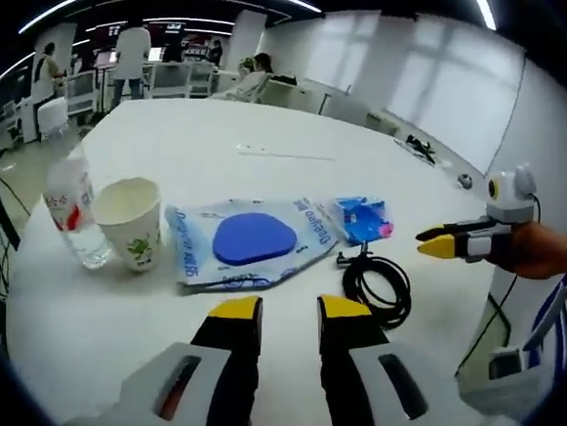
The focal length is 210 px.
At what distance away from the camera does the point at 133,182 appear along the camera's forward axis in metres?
0.170

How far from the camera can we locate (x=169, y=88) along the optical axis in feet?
5.695

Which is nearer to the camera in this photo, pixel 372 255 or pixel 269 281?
pixel 269 281

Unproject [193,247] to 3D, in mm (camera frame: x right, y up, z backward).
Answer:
(-101, -39, -215)

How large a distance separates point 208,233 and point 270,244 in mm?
79

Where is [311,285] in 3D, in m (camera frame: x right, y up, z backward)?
(0.033, -0.087, -0.236)

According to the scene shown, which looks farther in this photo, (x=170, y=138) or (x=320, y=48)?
(x=320, y=48)

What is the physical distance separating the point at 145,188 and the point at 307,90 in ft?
11.557

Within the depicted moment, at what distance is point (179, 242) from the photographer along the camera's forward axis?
0.199 m

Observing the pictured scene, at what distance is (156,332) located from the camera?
0.142 metres

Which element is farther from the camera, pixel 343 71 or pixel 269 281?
pixel 343 71

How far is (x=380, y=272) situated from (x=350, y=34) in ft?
13.720

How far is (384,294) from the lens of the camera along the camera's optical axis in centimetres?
24.7

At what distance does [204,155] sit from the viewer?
406mm

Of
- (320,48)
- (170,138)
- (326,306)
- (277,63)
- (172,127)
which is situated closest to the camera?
(326,306)

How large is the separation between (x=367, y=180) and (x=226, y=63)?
6.015 metres

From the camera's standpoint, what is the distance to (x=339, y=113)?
195.6cm

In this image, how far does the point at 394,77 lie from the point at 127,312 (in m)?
3.338

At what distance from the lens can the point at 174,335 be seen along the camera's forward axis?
5.79 inches

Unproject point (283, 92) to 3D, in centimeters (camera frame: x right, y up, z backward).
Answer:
(-1.3, 196.1, -297.3)

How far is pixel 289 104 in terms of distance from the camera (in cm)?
309.6

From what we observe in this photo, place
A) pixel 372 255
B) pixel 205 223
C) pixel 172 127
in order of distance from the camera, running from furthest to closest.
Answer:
pixel 172 127 > pixel 372 255 > pixel 205 223

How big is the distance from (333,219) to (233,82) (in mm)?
3061
